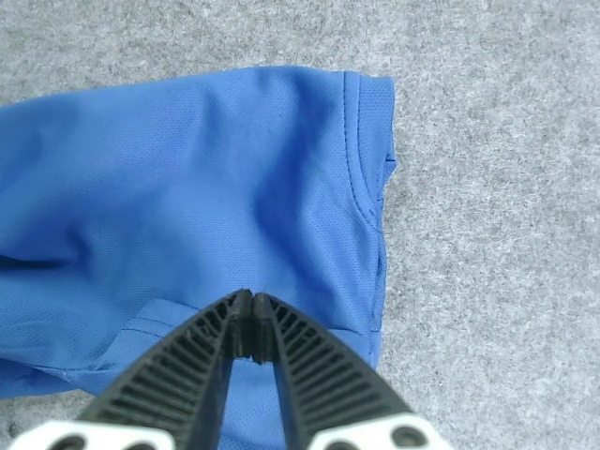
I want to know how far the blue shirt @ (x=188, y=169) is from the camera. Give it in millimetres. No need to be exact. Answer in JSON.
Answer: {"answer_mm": 196}
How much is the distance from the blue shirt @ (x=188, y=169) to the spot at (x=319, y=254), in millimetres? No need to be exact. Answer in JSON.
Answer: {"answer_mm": 72}
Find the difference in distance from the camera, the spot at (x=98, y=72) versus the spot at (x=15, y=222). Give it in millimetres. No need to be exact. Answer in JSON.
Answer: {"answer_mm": 41}
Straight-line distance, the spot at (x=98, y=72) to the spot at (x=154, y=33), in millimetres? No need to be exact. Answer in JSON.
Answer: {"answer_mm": 36}
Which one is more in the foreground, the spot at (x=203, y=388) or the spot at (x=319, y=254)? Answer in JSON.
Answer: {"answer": "spot at (x=203, y=388)"}
